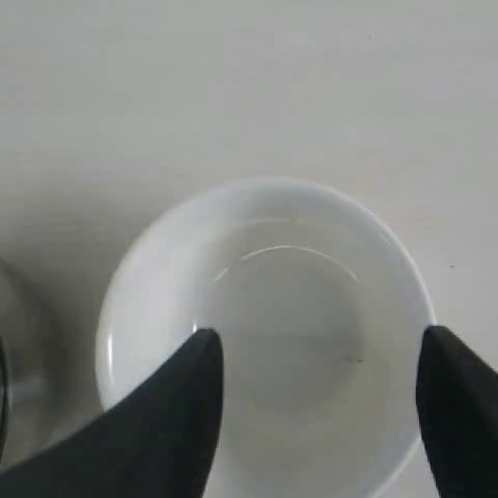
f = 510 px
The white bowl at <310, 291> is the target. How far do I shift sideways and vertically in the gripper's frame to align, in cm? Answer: left: 0.4 cm; down: 3.9 cm
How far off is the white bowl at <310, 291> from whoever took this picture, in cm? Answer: about 23.8 cm
